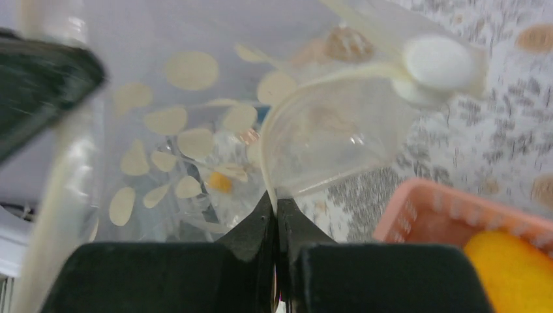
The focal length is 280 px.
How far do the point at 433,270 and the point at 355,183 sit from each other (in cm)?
33.1

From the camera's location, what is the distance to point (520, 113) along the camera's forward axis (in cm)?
29.5

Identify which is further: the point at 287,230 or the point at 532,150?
the point at 532,150

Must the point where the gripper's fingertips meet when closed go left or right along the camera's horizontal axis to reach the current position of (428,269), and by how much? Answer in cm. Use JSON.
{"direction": "right", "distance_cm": 1.8}

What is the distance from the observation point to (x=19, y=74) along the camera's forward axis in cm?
7.1

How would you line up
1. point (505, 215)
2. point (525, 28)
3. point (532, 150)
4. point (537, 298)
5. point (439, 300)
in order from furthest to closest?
point (525, 28)
point (532, 150)
point (505, 215)
point (537, 298)
point (439, 300)

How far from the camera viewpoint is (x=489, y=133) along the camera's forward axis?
0.302m

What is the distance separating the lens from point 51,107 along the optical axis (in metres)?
0.078

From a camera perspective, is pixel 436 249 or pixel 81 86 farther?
pixel 81 86

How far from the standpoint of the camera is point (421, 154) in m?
0.328

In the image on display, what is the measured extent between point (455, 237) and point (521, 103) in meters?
0.163

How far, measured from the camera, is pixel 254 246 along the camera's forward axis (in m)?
0.074

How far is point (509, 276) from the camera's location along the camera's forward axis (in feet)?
0.607

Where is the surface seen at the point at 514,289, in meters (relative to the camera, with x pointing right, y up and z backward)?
(0.150, -0.083, -0.178)

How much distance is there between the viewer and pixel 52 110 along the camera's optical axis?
0.256 feet

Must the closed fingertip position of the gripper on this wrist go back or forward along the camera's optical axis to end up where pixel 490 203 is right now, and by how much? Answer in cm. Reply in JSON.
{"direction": "forward", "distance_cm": 6.0}

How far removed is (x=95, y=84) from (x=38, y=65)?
0.013 meters

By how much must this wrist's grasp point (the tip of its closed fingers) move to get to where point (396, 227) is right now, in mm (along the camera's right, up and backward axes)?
(103, -41, -96)

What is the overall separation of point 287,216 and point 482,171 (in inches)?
11.18

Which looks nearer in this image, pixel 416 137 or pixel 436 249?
pixel 436 249

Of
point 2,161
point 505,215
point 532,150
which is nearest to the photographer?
point 2,161

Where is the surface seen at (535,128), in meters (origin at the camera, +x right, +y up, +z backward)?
(0.261, 0.032, -0.284)

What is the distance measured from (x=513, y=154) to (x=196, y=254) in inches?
13.92

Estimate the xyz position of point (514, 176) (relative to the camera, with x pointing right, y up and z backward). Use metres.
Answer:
(0.234, -0.017, -0.277)

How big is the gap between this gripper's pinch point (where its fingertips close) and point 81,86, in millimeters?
98

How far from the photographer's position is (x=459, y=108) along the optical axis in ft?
1.074
